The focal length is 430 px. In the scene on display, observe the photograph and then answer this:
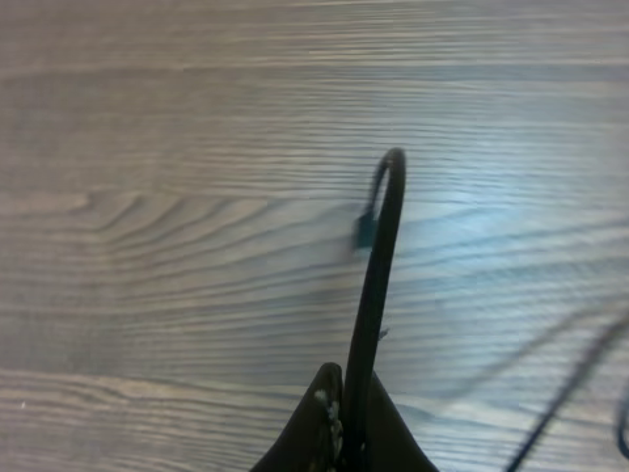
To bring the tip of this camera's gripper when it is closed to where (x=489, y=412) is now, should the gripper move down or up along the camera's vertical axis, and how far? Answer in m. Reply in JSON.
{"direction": "down", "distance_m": 0.073}

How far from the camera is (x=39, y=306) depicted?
0.306m

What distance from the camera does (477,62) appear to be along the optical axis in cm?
26.4

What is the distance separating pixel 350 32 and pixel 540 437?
0.926 feet

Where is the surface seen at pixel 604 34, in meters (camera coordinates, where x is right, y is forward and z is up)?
(0.183, 0.251, 0.127)

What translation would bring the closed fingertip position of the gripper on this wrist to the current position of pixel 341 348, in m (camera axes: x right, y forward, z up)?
(0.010, 0.172, -0.037)

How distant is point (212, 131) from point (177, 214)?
6.0 centimetres

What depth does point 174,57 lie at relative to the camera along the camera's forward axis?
0.302 metres

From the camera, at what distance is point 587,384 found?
240 mm

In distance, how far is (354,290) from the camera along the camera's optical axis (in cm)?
26.8

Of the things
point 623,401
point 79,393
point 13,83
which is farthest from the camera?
point 13,83

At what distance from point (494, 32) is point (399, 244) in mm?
150

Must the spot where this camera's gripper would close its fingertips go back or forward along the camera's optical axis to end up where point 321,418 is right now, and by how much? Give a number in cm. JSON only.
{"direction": "back", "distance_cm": 2.7}

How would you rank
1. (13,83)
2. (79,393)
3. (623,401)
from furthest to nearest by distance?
(13,83)
(79,393)
(623,401)

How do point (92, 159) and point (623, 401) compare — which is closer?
point (623, 401)

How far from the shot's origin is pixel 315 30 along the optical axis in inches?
11.24

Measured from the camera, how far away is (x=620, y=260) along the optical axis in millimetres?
241

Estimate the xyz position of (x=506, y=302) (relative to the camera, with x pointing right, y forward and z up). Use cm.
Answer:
(11.8, 25.1, -4.1)

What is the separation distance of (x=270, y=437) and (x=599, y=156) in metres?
0.271

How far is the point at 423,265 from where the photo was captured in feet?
0.859

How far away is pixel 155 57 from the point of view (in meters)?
0.304

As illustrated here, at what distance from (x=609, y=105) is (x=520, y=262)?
0.113m

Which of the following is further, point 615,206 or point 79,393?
point 79,393

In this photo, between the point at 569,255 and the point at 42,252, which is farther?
the point at 42,252

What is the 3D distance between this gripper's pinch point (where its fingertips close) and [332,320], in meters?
0.176

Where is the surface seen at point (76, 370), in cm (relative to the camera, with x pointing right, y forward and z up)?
(-15.8, 29.8, -9.0)

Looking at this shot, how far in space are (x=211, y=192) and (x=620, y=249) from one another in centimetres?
26.1
